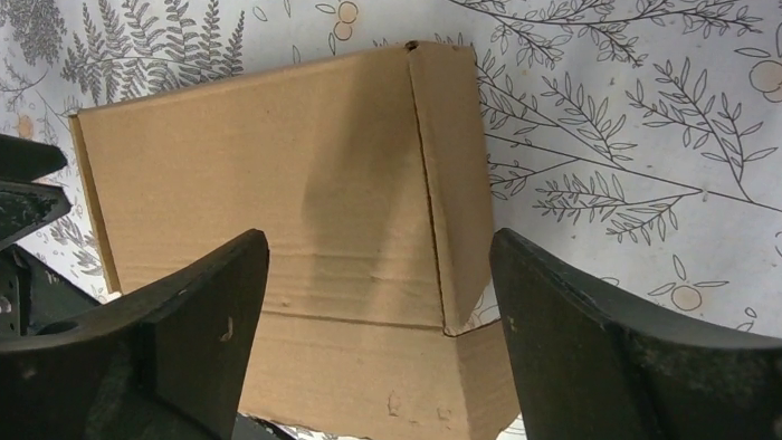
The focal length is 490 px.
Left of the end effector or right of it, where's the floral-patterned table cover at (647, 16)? right
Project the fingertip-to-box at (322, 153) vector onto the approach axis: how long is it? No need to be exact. 30 millimetres
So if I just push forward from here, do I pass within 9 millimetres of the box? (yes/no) no
